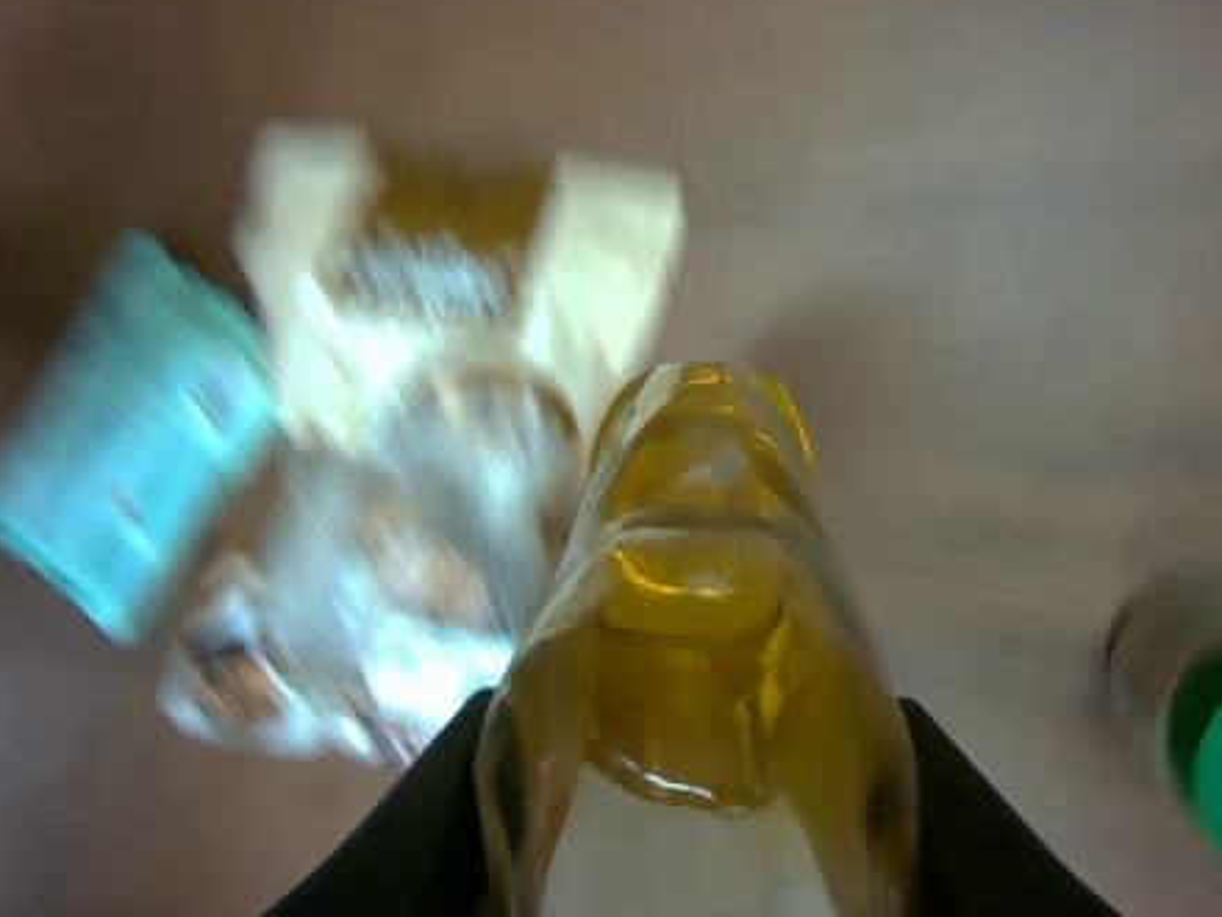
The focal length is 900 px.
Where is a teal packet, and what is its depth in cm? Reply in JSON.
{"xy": [126, 457], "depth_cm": 33.1}
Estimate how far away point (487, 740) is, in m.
0.078
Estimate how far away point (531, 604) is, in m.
0.305
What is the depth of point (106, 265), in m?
0.355
